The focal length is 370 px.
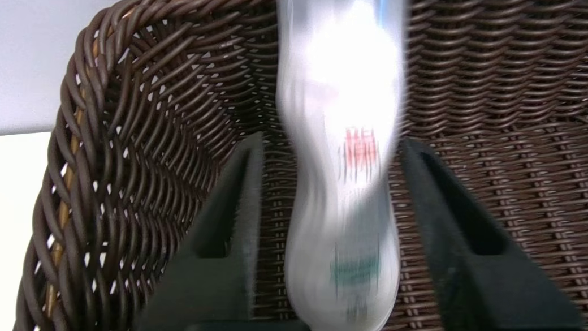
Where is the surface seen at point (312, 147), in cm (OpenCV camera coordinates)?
(0.6, -0.6, 12.3)

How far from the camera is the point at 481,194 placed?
0.202 meters

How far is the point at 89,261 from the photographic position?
0.115 metres

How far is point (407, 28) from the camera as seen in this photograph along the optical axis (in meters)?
0.153

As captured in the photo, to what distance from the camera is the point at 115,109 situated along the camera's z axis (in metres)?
0.136

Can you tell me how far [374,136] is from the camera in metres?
0.121

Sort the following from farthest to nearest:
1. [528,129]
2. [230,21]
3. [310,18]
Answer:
[528,129] > [230,21] > [310,18]

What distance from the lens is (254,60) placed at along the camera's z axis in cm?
16.6

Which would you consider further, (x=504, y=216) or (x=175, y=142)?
(x=504, y=216)

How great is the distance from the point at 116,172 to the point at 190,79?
0.055m

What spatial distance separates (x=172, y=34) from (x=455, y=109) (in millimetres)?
150

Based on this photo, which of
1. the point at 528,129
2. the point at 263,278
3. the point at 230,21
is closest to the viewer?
the point at 230,21

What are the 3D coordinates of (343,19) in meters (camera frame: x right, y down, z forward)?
(0.016, -0.046, 0.114)

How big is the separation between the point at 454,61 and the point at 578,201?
11.0 centimetres

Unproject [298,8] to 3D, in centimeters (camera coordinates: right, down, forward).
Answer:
(0.1, -5.1, 11.8)

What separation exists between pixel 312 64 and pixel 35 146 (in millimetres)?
226

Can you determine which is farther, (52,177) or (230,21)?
(230,21)

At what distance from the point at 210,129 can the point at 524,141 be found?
18.2 cm

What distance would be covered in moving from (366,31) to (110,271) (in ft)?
0.376

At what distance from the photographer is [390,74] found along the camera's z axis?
12.0 cm

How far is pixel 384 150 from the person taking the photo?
4.85 inches

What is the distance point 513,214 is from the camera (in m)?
0.197

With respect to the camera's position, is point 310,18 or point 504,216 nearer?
point 310,18
